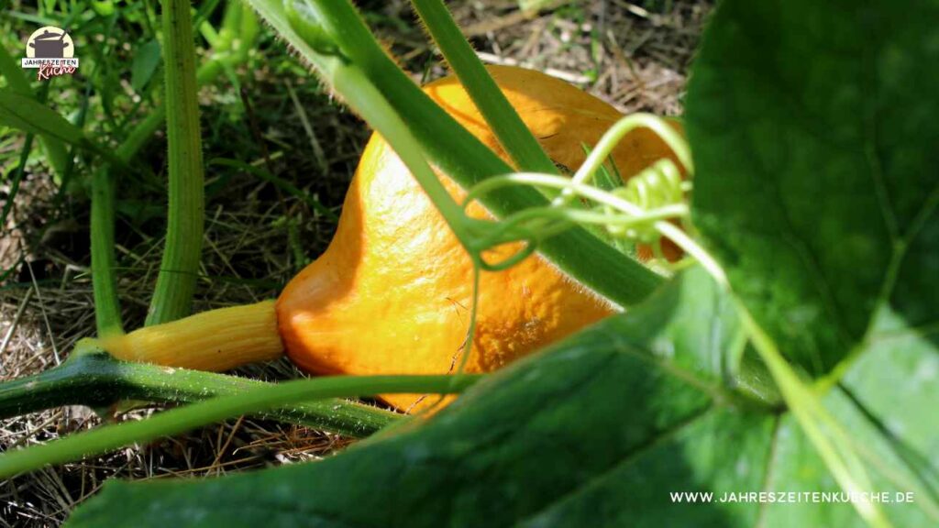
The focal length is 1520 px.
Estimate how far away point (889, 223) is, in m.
0.451
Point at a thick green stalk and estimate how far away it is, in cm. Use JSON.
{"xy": [104, 254], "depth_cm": 70.5}
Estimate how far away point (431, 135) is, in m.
0.544
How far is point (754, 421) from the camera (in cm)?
45.9
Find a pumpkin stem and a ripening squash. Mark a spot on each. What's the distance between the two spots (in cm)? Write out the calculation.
Pumpkin stem: at (205, 340), depth ≈ 66.8 cm
Ripening squash: at (414, 269), depth ≈ 64.5 cm
Difference in the image plane ≈ 9.8 cm
Depth difference = 66.8 - 64.5 = 2.3 cm
Total distance = sqrt(difference in the image plane^2 + depth difference^2) = sqrt(9.8^2 + 2.3^2) = 10.1 cm
